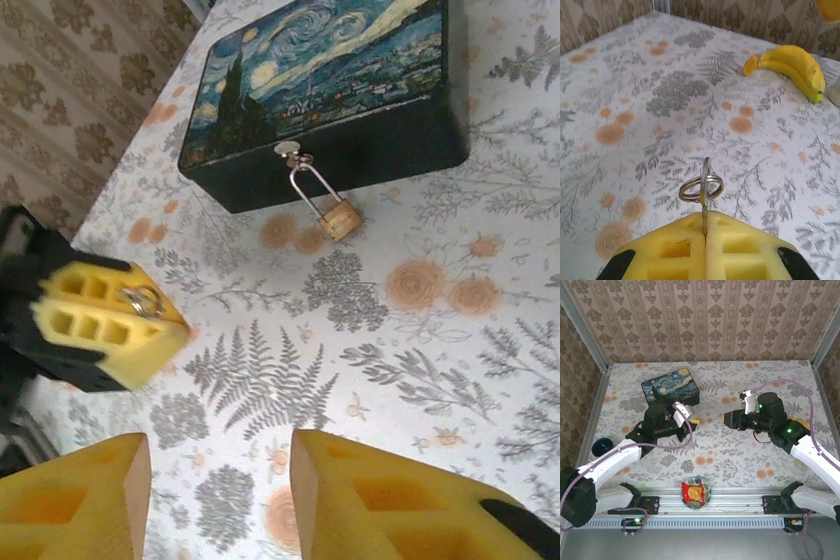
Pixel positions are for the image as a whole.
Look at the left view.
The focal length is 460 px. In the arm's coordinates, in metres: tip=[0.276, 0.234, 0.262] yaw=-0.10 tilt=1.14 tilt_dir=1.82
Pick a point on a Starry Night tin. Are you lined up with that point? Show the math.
Starry Night tin: pixel (340, 82)
Where the gripper would land if it went straight down: (471, 528)
Gap right in the picture ≈ 0.014 m (measured parallel to the ground, though from here the point appears left of the landing spot)
Gap up in the picture ≈ 0.302 m
Picture right, in the arm's axes = (cos(yaw), sin(yaw)) = (cos(-0.10), sin(-0.10)) = (0.995, -0.100)
Picture up, in the arm's axes = (-sin(yaw), cos(yaw)) = (0.100, 0.995)
Move = gap right × picture right + gap up × picture up = 0.014 × (0.995, -0.100) + 0.302 × (0.100, 0.995) = (0.044, 0.299) m
Goal = tip + move = (0.276, 0.234) + (0.044, 0.299) = (0.320, 0.533) m
Length of the move = √(0.044² + 0.299²) = 0.302 m
Lined up (within 0.02 m)? 0.302 ≥ 0.02, so no
